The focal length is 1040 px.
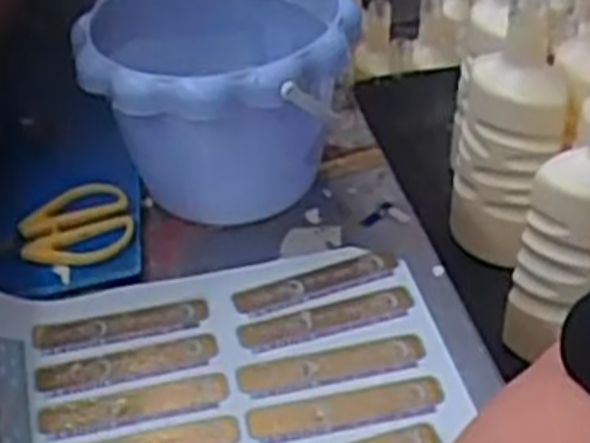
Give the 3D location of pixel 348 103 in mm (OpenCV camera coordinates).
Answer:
(36, -80, 706)

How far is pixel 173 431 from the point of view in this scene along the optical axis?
0.484 m

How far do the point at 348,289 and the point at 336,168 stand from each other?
0.114m

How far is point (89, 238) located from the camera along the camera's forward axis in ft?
1.916

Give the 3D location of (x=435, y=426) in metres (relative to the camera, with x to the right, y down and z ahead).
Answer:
(0.064, 0.094, 0.479)

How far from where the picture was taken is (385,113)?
1189mm

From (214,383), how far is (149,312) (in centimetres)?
6.4

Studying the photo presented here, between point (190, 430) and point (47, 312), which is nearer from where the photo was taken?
point (190, 430)

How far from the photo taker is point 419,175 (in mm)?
1138

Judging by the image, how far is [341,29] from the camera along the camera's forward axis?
1.817ft

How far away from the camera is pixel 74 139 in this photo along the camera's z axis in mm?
693

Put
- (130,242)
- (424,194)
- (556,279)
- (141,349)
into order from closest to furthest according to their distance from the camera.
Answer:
(141,349) → (130,242) → (556,279) → (424,194)

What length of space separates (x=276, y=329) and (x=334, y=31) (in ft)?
0.522

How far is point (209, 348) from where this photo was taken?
52.7cm

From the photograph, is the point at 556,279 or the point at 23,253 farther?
the point at 556,279

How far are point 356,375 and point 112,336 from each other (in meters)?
0.129

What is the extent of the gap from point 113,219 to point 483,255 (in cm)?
46.7

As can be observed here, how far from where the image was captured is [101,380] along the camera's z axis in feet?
1.683

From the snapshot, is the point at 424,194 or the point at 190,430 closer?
the point at 190,430

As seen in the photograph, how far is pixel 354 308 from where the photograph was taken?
0.545 m

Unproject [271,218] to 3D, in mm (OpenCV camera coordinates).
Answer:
(-14, -2, 621)

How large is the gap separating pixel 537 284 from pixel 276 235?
0.998 feet

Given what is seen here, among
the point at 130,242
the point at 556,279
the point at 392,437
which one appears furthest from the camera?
the point at 556,279
